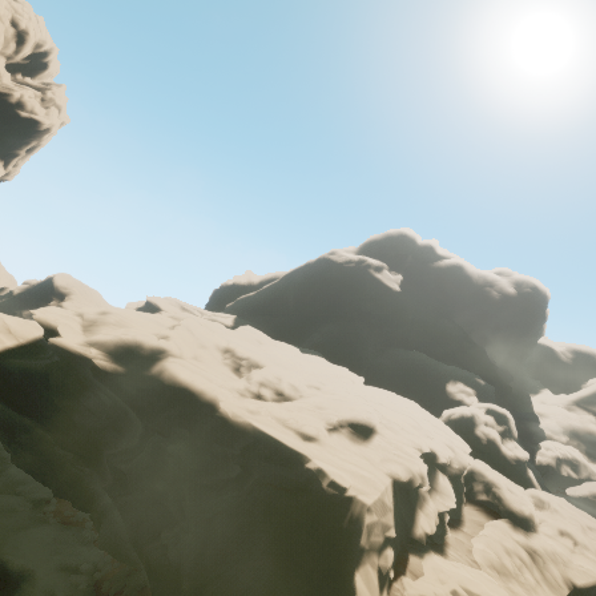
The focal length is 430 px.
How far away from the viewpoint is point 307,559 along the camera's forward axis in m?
16.2

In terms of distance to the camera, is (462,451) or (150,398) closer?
(150,398)

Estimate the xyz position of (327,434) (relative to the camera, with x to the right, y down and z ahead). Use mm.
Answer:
(1673, 7302, 22182)

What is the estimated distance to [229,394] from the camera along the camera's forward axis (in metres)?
23.0

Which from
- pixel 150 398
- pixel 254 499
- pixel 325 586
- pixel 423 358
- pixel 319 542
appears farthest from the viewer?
pixel 423 358

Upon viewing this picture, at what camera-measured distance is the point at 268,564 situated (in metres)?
15.9

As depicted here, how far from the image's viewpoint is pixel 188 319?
101 feet

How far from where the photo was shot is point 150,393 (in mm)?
23126

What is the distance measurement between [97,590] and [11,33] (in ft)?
203

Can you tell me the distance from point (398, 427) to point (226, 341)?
42.2ft

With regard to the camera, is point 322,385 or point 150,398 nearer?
point 150,398

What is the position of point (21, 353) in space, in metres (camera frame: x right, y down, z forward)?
(-16.03, 3.40, 27.08)

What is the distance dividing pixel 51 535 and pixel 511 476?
35840mm

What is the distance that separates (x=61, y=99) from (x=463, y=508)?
72.0 m

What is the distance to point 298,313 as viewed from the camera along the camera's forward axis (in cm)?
6138

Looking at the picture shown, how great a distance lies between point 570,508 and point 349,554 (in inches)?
986

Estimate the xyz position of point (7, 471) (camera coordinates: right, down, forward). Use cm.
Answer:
(-2510, 1540, 3982)

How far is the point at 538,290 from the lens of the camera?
66.9 meters

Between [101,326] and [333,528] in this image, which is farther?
[101,326]

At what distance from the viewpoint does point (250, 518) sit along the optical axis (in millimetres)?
17459

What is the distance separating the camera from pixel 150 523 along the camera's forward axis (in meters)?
20.1

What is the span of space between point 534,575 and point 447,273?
172 ft

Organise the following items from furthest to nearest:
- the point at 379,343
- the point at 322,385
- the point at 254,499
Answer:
1. the point at 379,343
2. the point at 322,385
3. the point at 254,499
